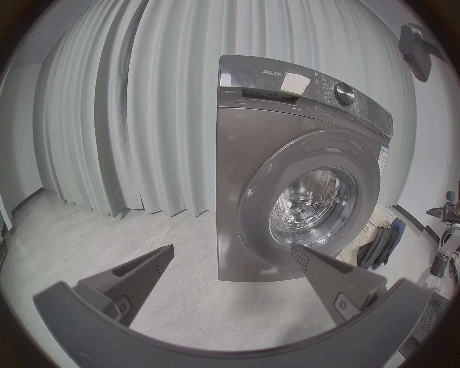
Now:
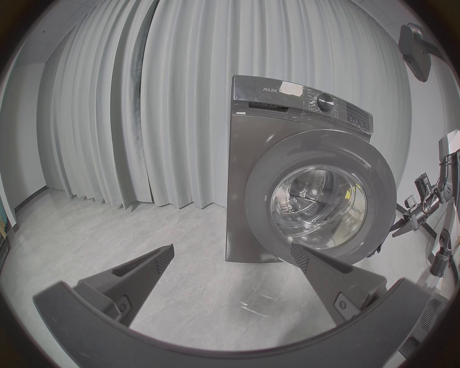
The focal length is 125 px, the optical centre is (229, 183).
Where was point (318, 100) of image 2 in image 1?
[336, 90]
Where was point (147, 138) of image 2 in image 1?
[134, 140]
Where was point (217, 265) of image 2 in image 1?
[210, 284]
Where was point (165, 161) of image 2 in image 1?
[154, 165]
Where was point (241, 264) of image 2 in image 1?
[236, 283]
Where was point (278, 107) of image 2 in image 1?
[283, 98]
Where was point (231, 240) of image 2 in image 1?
[223, 261]
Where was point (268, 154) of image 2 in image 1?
[270, 163]
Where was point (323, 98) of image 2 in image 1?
[342, 89]
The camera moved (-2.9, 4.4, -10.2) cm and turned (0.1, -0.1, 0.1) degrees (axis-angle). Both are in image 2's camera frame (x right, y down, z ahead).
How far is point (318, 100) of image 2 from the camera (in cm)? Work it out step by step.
Match in image 1: (336, 90)
Lens distortion: too large to triangulate
Depth by eye ~ 28.5 cm
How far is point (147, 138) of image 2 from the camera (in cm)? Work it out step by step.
Match in image 1: (134, 140)
Lens distortion: too large to triangulate
Depth by eye ~ 80.2 cm
